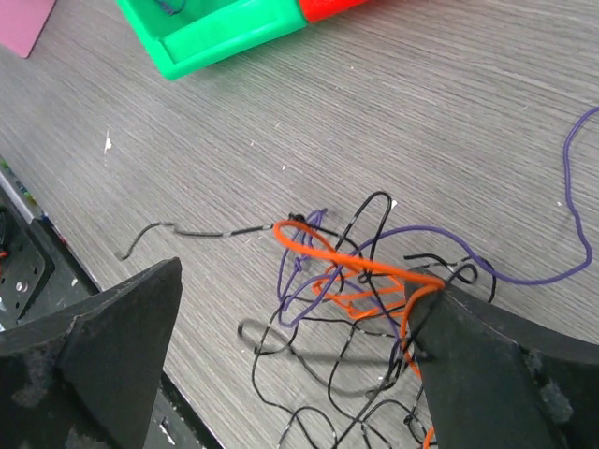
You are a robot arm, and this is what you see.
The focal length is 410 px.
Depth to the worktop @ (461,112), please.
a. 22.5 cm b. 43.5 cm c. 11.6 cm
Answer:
a. 22.5 cm
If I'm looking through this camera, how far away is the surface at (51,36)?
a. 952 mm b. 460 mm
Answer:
b. 460 mm
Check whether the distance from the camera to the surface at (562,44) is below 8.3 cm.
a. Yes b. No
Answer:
b. No
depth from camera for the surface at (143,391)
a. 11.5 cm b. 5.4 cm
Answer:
a. 11.5 cm
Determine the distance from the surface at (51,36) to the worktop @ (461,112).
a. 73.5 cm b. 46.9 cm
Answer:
b. 46.9 cm
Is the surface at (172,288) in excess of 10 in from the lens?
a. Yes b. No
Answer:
b. No
